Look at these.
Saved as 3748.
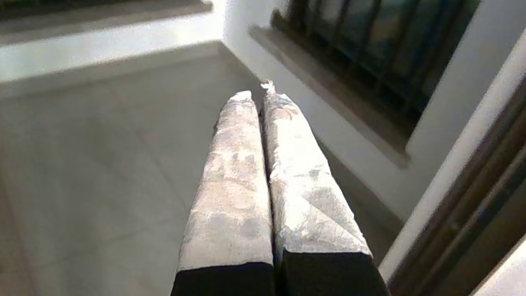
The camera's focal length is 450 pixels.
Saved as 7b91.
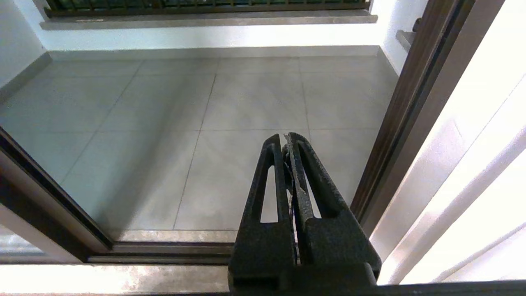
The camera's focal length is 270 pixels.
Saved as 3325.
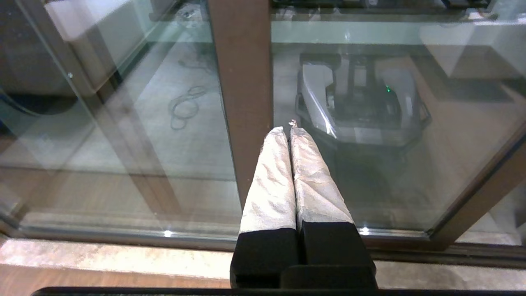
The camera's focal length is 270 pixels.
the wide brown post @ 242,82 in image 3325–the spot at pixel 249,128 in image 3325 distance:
0.09 m
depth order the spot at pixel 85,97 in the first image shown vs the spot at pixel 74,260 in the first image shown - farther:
the spot at pixel 85,97 in the first image shown
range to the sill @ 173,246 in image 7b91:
1.02 m
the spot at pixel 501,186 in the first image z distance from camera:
0.65 m
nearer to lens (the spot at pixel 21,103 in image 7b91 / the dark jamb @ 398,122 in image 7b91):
the dark jamb @ 398,122 in image 7b91
